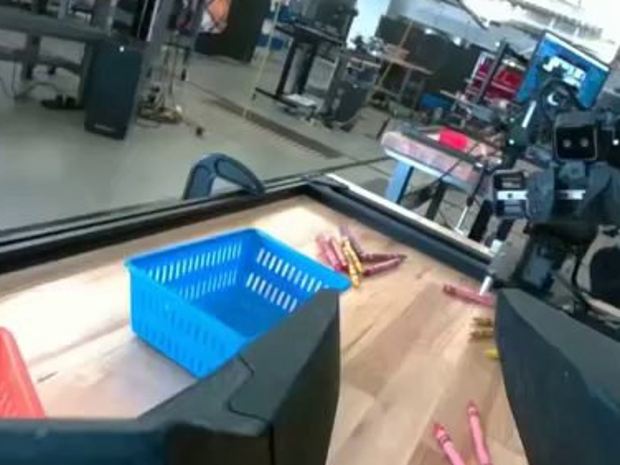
[request] Point (94, 23) and point (370, 129): which one is nearer to the camera? Tell me briefly.
[reply] Point (94, 23).
[request] How far is point (7, 53) from where the picture was taken (meters)? Tell me briefly.
[reply] Roughly 3.51 metres from the viewpoint.
[request] Estimate how far point (25, 208) lies from point (370, 129) in the physical scene. Give it in meters. Tell me briefly.
[reply] Roughly 3.52 metres.
[request] What's the range from the camera to point (447, 297) (meters)? Tell me briefly.
[reply] About 0.65 metres.
[request] How much further away from here is point (81, 108) than point (25, 208) (meters)? Tell me briefly.
[reply] Roughly 1.45 metres.
